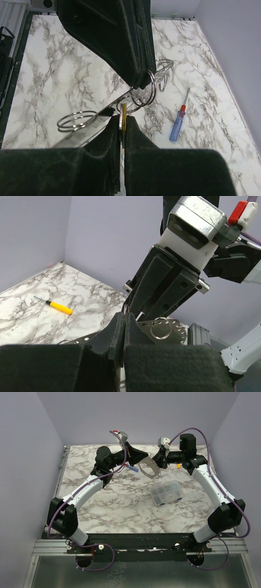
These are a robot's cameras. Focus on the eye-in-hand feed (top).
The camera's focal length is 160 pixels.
greater camera distance (the blue-and-red screwdriver at (178, 120), the keys at (123, 111)) = The blue-and-red screwdriver
farther of the point at (6, 44) and the point at (77, 15) = The point at (6, 44)
est. distance the keys at (123, 111) to the point at (25, 18) = 0.714 metres
the point at (108, 122) distance from lens = 0.121 metres
nearest pick (the point at (25, 18), the point at (194, 13)) = The point at (25, 18)
the point at (68, 118) depth value = 0.449 metres
distance between the blue-and-red screwdriver at (178, 120) and the point at (194, 13) = 0.589 metres
the point at (198, 179) z-depth = 0.030 metres
